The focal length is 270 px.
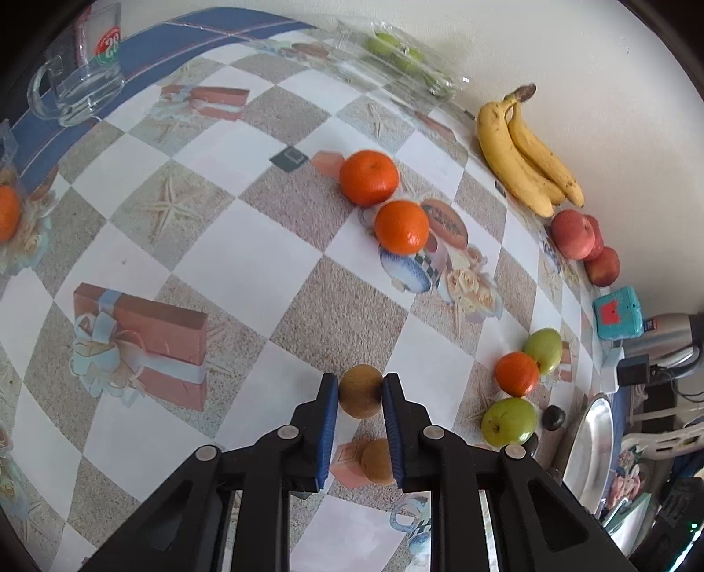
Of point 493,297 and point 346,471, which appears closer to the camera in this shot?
point 346,471

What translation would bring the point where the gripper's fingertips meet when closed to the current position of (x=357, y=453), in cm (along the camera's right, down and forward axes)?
(0.0, 4.4, 0.4)

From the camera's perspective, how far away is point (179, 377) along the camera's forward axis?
0.358 feet

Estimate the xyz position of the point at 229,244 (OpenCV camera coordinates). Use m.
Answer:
(-0.071, -0.036, 0.135)

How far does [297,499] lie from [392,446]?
0.240 feet

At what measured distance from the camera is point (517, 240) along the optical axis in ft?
0.804

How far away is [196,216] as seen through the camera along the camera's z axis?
5.14 inches

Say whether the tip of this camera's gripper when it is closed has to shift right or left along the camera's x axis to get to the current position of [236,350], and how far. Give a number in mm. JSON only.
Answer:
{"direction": "left", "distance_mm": 60}

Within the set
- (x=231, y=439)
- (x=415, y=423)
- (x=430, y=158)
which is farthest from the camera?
(x=430, y=158)

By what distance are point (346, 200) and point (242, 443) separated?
16.1 cm

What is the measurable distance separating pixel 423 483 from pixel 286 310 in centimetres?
10.6

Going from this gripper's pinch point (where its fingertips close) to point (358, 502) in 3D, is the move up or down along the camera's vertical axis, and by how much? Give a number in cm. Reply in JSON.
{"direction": "down", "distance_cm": 7.5}

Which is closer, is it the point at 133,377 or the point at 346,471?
the point at 133,377

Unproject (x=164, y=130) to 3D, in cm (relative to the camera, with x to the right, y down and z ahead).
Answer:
(-14.4, -13.4, 13.0)

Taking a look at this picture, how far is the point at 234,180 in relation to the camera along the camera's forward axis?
145mm

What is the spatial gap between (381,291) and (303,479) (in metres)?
0.122

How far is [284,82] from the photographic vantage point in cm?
17.8

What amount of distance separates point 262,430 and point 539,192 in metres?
0.373

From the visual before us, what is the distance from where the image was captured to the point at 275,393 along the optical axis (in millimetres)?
127

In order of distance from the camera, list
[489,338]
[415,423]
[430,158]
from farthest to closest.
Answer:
[430,158], [489,338], [415,423]

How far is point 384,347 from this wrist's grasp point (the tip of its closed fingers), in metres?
0.034

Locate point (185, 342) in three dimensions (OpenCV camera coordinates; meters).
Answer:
(-0.086, 0.016, 0.115)

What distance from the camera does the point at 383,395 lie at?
0.391 ft

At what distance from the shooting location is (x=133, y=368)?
9.9 centimetres

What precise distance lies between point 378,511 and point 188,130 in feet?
0.943

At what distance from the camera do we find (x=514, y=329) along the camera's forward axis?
0.212 meters

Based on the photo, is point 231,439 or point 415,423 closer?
point 415,423
